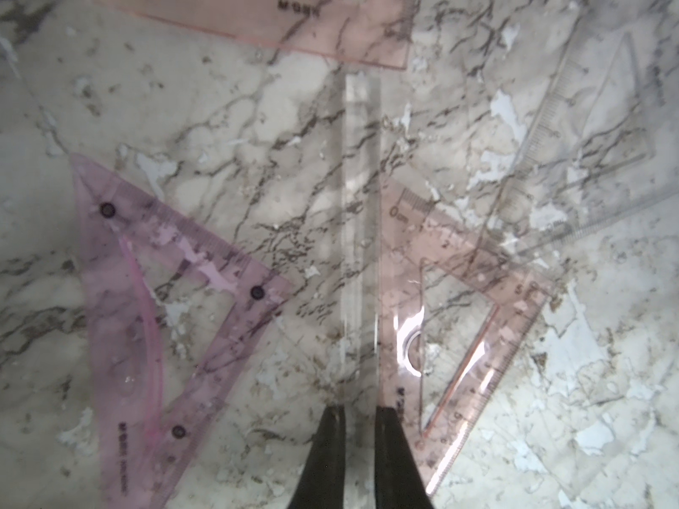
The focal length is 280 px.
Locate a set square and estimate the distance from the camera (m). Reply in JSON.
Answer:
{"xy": [401, 299], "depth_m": 0.097}

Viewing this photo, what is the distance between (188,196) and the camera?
91 millimetres

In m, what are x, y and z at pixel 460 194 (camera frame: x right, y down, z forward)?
(0.041, -0.019, 0.094)

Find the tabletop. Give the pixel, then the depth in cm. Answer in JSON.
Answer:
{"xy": [606, 397], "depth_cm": 10.4}

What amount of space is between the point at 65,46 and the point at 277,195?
0.068 meters

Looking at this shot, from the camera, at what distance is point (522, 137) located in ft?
0.302

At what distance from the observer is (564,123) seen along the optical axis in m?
0.092

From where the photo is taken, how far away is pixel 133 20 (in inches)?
3.34

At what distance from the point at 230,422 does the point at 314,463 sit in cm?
4.5

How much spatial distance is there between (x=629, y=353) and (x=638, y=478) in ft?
0.174

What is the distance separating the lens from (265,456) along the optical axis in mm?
101

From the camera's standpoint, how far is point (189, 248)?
9.2 centimetres

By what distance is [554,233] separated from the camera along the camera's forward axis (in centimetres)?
9.6

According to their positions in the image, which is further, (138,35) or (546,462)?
(546,462)

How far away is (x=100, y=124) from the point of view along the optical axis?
8.8 cm

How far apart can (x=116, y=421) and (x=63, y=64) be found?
0.102 meters

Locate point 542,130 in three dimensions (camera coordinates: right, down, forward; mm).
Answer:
(68, -39, 92)
